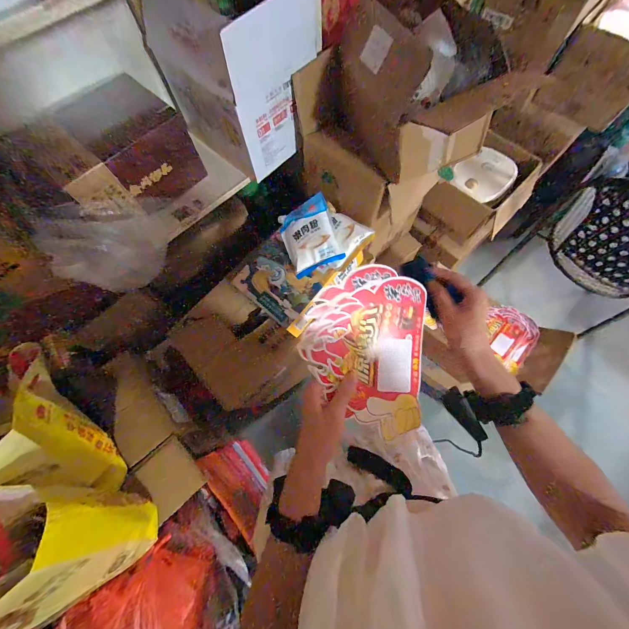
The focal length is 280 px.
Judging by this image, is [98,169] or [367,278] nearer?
[367,278]

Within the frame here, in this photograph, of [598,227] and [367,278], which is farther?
[598,227]

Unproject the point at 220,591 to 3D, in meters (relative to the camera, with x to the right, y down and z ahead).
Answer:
(-0.219, 0.643, 0.669)

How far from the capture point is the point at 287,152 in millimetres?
753

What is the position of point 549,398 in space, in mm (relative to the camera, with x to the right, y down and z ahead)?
(1216, 432, 1436)

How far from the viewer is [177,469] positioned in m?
0.759

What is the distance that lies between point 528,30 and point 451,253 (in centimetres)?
74.8

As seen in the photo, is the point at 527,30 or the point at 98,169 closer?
the point at 98,169

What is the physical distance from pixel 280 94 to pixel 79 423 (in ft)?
2.841

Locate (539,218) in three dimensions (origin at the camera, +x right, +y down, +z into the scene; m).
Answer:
(1.006, -0.430, 1.228)

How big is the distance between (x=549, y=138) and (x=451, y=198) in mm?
373

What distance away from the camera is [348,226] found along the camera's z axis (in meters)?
0.780

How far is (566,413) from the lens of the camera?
1411 millimetres

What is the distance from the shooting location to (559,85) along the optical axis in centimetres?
99.0

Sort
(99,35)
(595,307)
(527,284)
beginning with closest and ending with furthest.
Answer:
(99,35), (595,307), (527,284)

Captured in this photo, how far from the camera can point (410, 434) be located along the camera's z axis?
54.5 centimetres

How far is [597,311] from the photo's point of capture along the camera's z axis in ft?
4.481

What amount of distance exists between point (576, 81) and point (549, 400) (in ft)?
4.550

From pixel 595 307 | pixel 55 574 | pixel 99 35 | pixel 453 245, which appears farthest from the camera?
pixel 595 307

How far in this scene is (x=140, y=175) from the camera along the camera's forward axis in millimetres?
672

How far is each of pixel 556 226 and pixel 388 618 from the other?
1.482 m

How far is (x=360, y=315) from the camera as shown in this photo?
1.121ft

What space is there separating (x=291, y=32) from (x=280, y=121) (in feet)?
0.524
